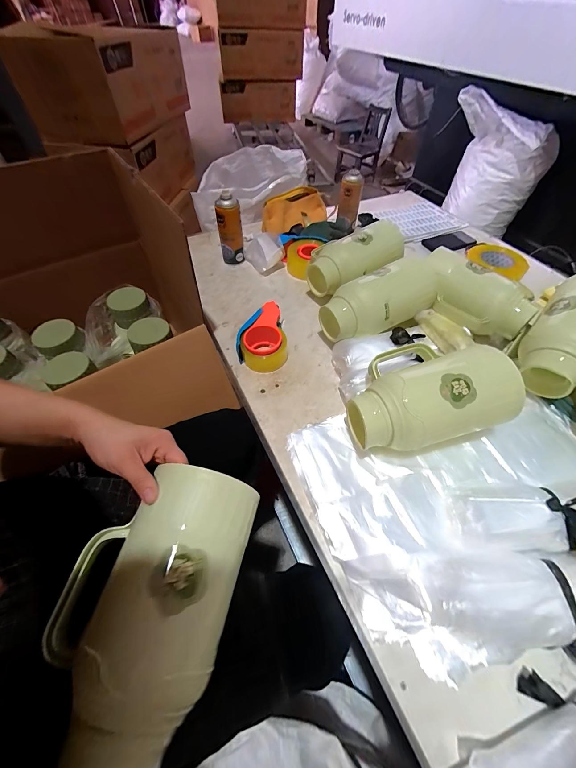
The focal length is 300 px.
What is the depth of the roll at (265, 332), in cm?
66.0
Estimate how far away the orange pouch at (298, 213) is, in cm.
97.0
